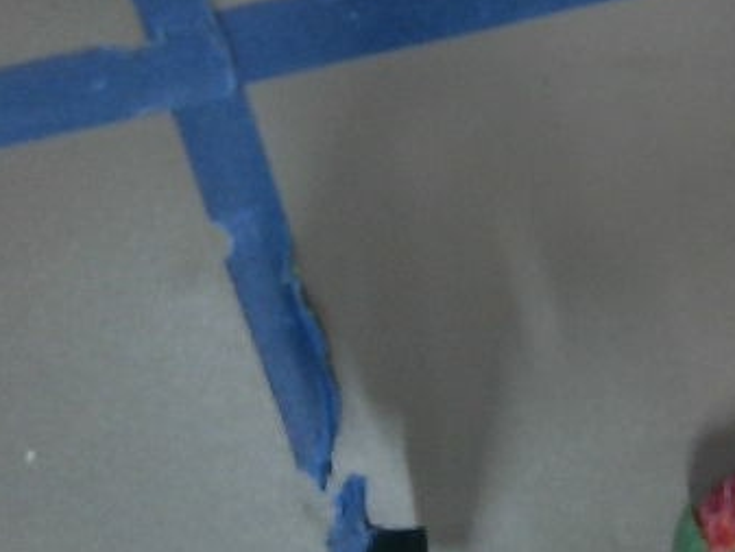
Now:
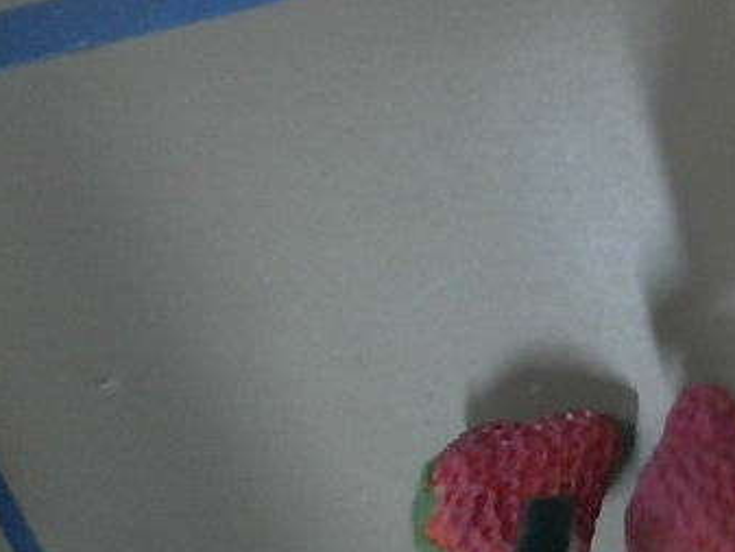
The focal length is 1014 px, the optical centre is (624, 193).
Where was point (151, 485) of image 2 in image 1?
out of view
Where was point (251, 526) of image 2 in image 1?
out of view
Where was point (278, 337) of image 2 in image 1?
out of view
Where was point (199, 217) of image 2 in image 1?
out of view
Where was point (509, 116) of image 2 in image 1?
out of view
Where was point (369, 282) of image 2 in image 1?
out of view
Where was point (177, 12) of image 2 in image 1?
out of view
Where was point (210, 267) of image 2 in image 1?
out of view
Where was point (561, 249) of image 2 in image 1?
out of view
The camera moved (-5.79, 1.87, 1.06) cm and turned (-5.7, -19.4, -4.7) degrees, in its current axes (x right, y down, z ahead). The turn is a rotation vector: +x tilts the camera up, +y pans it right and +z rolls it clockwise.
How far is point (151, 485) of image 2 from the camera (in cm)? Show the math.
Same point in image 1: out of view, so can't triangulate
Depth by eye ≈ 22.3 cm
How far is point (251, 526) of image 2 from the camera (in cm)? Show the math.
Same point in image 1: out of view, so can't triangulate
Depth by eye ≈ 21.9 cm
